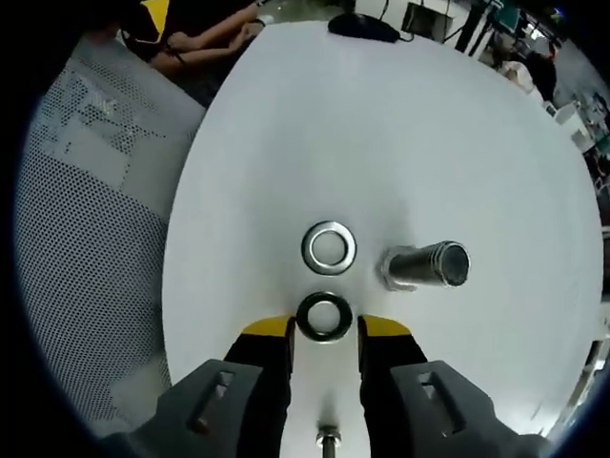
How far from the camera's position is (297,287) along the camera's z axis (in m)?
0.129

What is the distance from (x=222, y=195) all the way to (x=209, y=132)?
0.077m

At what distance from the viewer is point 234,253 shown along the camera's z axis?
13.5 cm

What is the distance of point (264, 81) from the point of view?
17.5cm

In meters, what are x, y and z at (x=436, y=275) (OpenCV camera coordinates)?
(0.047, 0.019, 0.068)

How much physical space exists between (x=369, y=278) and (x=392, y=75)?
221 millimetres

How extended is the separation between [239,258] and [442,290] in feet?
0.493

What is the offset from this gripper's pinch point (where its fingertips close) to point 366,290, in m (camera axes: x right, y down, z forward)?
(0.022, -0.014, -0.001)

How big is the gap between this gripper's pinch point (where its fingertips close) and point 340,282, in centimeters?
2.0

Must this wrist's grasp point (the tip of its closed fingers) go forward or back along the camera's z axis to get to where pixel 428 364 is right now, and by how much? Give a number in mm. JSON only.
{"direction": "back", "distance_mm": 74}

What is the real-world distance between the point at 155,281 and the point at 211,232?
0.117m

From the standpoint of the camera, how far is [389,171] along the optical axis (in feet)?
0.474

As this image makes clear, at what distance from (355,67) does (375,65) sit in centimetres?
2.7

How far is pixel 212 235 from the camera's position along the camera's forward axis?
0.457 ft

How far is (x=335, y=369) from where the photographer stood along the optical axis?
0.115m

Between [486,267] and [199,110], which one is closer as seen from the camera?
[486,267]

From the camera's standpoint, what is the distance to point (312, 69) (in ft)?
0.580

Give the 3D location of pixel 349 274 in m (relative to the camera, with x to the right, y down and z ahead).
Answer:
(0.022, 0.030, 0.129)

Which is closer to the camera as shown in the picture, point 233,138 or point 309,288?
point 309,288

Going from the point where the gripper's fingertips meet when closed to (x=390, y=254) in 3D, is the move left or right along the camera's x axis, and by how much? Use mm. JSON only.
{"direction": "right", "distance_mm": 38}

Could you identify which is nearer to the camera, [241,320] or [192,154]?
[241,320]

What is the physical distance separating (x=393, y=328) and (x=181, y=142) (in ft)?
0.780

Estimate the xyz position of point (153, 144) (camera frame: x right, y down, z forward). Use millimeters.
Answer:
(-156, -81, 135)

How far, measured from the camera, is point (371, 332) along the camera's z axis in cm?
8.4

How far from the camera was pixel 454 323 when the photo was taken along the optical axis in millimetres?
116
